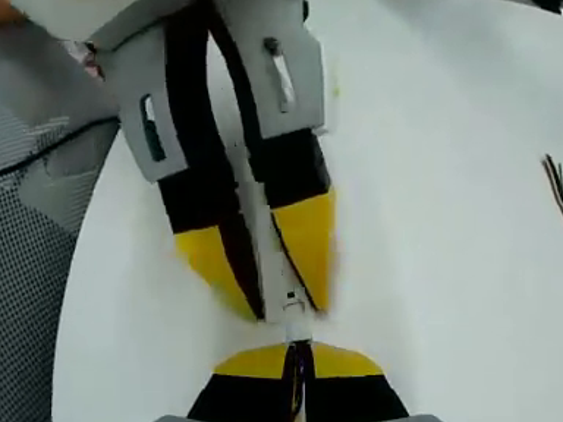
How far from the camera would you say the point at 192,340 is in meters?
0.134

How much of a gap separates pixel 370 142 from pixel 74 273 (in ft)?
0.687

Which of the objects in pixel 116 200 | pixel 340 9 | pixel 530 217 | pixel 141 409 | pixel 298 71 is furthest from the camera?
pixel 340 9

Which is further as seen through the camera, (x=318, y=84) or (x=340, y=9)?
(x=340, y=9)

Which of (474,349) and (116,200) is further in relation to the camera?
(116,200)

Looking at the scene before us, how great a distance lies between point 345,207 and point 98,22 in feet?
0.465

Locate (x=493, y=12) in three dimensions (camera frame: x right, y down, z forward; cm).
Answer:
(33.3, -31.8, 32.9)

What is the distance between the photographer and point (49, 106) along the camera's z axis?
0.653 feet

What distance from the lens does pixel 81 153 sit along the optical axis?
0.230m

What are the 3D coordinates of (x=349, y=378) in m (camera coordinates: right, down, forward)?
(0.020, 0.049, 0.080)

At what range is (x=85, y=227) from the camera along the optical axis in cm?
18.5

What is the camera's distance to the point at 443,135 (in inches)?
7.22

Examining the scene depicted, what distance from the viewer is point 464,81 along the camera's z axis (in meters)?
0.218

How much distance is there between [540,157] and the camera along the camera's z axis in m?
0.161

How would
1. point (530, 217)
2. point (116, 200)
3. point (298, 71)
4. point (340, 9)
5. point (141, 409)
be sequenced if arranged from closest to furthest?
point (298, 71) < point (141, 409) < point (530, 217) < point (116, 200) < point (340, 9)

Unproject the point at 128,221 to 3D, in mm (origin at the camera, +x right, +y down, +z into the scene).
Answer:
(-98, 7, 181)

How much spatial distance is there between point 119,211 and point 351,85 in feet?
0.642

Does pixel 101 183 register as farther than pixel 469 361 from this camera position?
Yes

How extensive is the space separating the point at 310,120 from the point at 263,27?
3.6 cm

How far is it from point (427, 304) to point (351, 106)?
0.148 metres

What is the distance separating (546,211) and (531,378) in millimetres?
102

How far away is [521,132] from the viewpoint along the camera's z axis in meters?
0.176

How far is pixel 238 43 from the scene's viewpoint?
93 millimetres
